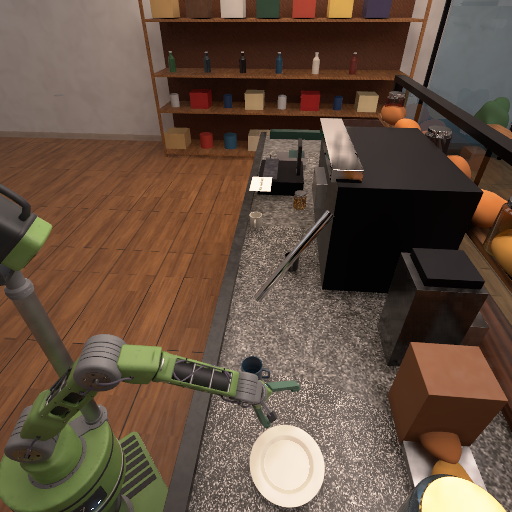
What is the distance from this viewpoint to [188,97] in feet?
22.424

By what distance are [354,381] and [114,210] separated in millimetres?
4546

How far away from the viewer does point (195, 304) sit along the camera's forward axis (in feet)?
11.154

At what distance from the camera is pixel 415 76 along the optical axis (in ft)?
20.845

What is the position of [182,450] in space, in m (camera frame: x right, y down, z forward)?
(-0.257, 0.681, 1.159)

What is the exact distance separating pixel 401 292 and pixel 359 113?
5581 mm

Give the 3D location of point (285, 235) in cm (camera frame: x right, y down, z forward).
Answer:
(20.7, -14.4, 232.0)

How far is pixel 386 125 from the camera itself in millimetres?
3113

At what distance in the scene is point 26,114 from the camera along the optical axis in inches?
294.17

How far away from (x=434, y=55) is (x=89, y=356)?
6989mm

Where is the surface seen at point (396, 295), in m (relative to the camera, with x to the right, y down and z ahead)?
(0.597, 0.168, 1.407)

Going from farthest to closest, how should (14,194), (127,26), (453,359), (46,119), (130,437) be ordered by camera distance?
(46,119)
(127,26)
(130,437)
(453,359)
(14,194)

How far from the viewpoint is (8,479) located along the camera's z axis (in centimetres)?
105.1

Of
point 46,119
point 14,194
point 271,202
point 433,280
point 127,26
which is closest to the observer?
point 14,194

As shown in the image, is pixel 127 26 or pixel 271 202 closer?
pixel 271 202

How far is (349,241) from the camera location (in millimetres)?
1639

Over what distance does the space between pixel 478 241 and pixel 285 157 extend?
7.065ft

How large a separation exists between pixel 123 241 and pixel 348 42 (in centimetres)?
531.2

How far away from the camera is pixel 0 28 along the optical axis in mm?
6497

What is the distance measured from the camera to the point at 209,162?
6.507 metres

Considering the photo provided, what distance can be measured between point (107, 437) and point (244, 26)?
6.849 meters

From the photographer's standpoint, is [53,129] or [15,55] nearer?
[15,55]
